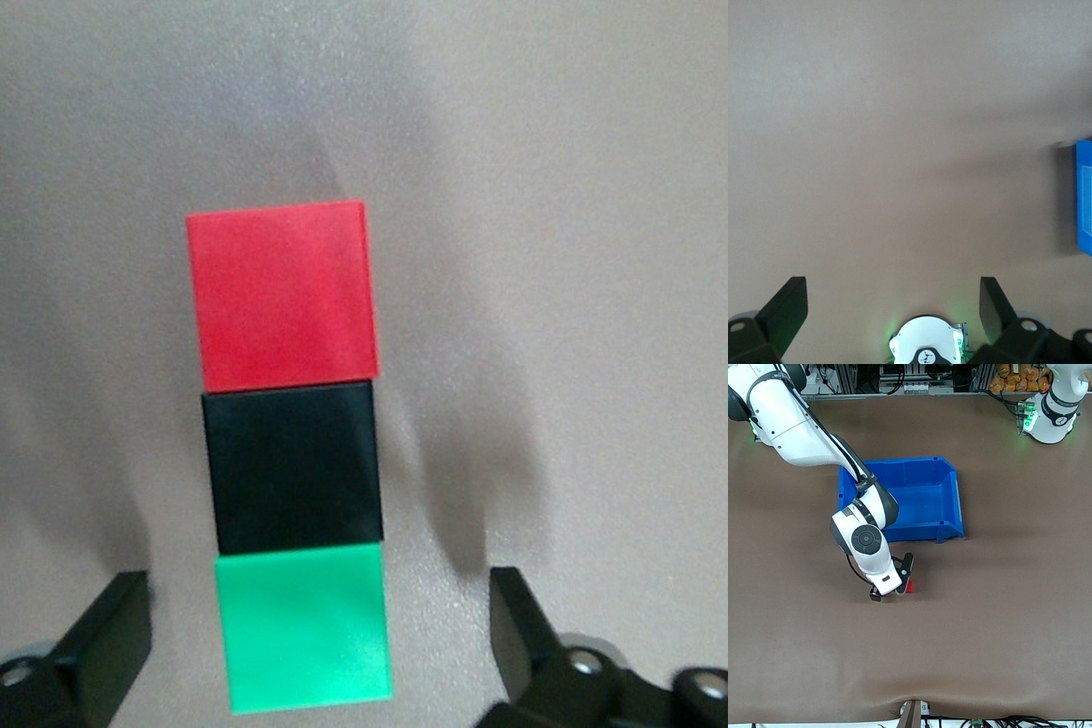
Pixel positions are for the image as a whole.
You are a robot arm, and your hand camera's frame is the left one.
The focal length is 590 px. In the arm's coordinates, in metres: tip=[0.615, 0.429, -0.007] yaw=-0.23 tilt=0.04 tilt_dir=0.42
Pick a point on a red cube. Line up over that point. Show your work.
Red cube: at (283, 296)
Spot straight below the gripper: (320, 580)
Offset right in the picture ≈ -0.004 m
Offset up in the picture ≈ 0.077 m
Picture right, in the arm's axes = (cos(yaw), sin(yaw)) = (cos(-0.23), sin(-0.23)) = (0.974, -0.228)
Picture up, in the arm's axes = (-sin(yaw), cos(yaw)) = (0.228, 0.974)
Move = offset right · picture right + offset up · picture up = -0.004 · (0.974, -0.228) + 0.077 · (0.228, 0.974) = (0.014, 0.076) m
Goal = tip + move = (0.615, 0.429) + (0.014, 0.076) = (0.629, 0.505) m
Length of the move = √(0.014² + 0.076²) = 0.077 m
Lined up to begin with (within 0.02 m)? 0.077 ≥ 0.02, so no
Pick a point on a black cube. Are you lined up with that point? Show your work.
Black cube: at (291, 469)
Spot straight below the gripper: (320, 580)
Offset right in the picture ≈ -0.003 m
Offset up in the picture ≈ 0.043 m
Picture right, in the arm's axes = (cos(yaw), sin(yaw)) = (cos(-0.23), sin(-0.23)) = (0.974, -0.228)
Picture up, in the arm's axes = (-sin(yaw), cos(yaw)) = (0.228, 0.974)
Move = offset right · picture right + offset up · picture up = -0.003 · (0.974, -0.228) + 0.043 · (0.228, 0.974) = (0.007, 0.043) m
Goal = tip + move = (0.615, 0.429) + (0.007, 0.043) = (0.622, 0.472) m
Length of the move = √(0.007² + 0.043²) = 0.044 m
Lined up (within 0.02 m)? 0.044 ≥ 0.02, so no
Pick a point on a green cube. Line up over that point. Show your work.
Green cube: at (307, 625)
Spot straight below the gripper: (320, 580)
Offset right in the picture ≈ -0.001 m
Offset up in the picture ≈ 0.010 m, ignoring height (the point only appears below the landing spot because of the viewpoint)
Picture right, in the arm's axes = (cos(yaw), sin(yaw)) = (cos(-0.23), sin(-0.23)) = (0.974, -0.228)
Picture up, in the arm's axes = (-sin(yaw), cos(yaw)) = (0.228, 0.974)
Move = offset right · picture right + offset up · picture up = -0.001 · (0.974, -0.228) + 0.010 · (0.228, 0.974) = (0.001, 0.010) m
Goal = tip + move = (0.615, 0.429) + (0.001, 0.010) = (0.616, 0.439) m
Length of the move = √(0.001² + 0.010²) = 0.010 m
Lined up to begin with (within 0.02 m)? 0.010 < 0.02, so yes
